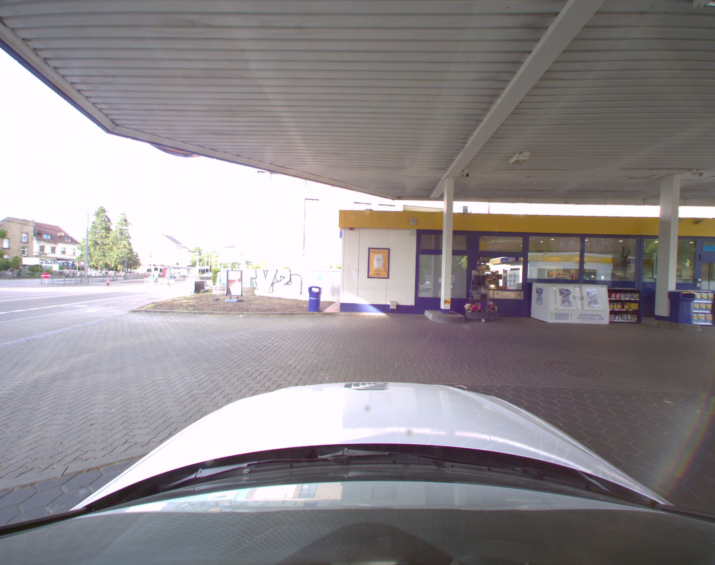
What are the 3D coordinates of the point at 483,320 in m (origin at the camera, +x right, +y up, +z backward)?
(3.64, -1.17, -8.06)

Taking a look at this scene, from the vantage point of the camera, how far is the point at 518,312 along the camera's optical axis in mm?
9234

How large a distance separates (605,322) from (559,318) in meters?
1.41

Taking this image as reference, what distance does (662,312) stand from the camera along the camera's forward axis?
326 inches

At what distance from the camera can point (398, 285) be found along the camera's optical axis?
30.7 ft

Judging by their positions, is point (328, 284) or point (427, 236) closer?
point (427, 236)

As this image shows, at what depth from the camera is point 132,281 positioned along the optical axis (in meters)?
40.8

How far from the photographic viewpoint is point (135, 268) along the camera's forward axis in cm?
6646

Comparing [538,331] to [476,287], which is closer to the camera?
[538,331]

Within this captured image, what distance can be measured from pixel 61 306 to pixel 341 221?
49.9 feet

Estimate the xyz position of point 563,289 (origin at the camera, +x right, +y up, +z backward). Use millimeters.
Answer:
(6220, -254, -8262)

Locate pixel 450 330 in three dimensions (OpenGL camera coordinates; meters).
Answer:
(2.29, -1.28, -6.95)

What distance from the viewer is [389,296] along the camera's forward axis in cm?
935

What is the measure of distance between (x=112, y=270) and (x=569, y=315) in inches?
3814

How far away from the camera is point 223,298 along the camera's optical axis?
612 inches

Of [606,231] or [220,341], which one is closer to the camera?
[220,341]

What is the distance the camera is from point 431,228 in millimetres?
9201

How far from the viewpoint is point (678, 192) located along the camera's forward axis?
9.79 metres

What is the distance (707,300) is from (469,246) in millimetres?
7480

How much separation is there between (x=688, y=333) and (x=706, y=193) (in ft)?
21.2

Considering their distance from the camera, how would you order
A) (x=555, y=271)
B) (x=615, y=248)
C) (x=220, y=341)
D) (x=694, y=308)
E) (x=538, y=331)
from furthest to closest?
(x=555, y=271)
(x=615, y=248)
(x=694, y=308)
(x=538, y=331)
(x=220, y=341)

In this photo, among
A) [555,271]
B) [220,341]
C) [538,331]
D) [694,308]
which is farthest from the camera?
[555,271]

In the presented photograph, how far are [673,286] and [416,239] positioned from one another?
7.87 metres
